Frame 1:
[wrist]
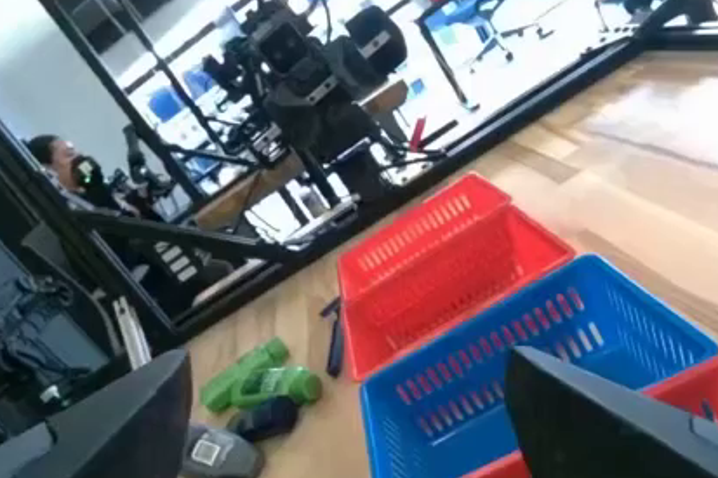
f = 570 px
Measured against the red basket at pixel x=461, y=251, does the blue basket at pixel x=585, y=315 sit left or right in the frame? Right.
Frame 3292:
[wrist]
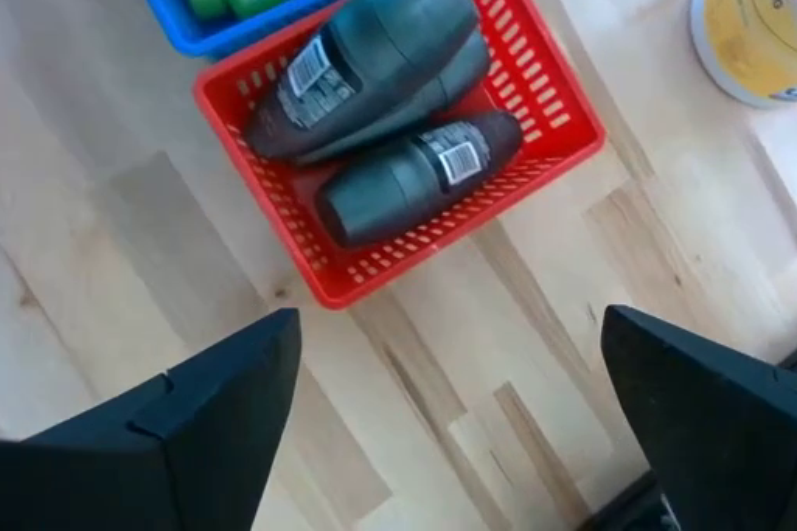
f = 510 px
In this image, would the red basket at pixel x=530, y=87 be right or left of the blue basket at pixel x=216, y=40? Right.
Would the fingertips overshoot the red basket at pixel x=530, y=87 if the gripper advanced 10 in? Yep.
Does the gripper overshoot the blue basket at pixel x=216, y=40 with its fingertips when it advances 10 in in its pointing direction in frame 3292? Yep.
